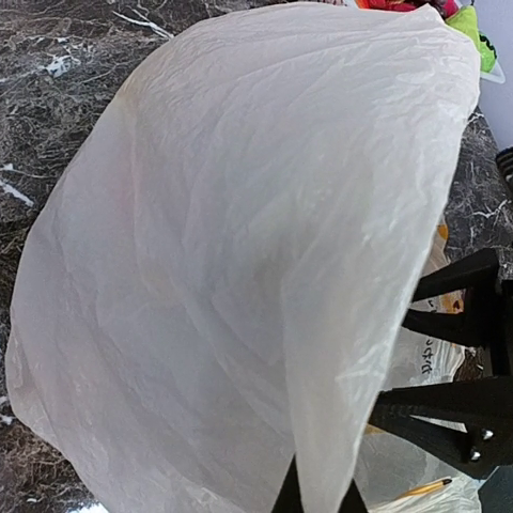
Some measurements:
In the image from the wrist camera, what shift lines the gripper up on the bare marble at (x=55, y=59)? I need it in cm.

left 24.1; up 15.5

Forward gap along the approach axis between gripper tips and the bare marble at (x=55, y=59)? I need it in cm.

23.7

